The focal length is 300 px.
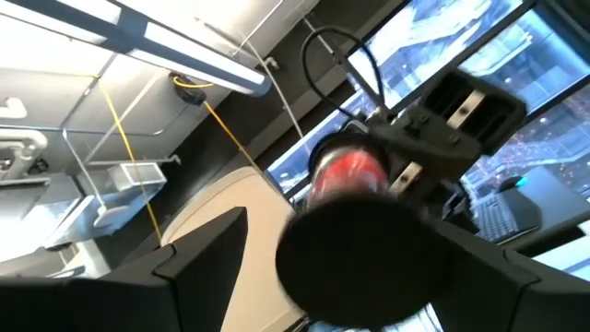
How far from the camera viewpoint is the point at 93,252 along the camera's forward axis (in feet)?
11.94

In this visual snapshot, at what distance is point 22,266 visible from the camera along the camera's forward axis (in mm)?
3088

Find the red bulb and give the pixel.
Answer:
(348, 172)

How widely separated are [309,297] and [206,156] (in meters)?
3.12

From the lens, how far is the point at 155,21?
1115 mm

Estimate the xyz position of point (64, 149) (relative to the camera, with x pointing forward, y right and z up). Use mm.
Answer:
(2292, -1814, 148)

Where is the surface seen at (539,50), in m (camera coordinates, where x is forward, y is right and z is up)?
(2.766, 2.270, 1.113)

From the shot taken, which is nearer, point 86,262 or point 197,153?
point 197,153

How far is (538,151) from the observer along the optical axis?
9.604ft

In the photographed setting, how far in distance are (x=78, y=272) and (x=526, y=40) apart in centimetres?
533.6

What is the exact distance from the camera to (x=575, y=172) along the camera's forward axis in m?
2.83

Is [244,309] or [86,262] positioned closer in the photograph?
[244,309]

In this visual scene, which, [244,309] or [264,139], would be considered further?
[264,139]

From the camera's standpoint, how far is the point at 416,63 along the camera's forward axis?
2935 mm

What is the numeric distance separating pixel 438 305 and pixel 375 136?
94mm

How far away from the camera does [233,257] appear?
0.302 feet

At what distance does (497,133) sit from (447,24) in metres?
3.21

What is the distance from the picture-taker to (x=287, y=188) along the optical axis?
9.736ft

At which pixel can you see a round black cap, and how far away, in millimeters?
[364, 254], 78 millimeters
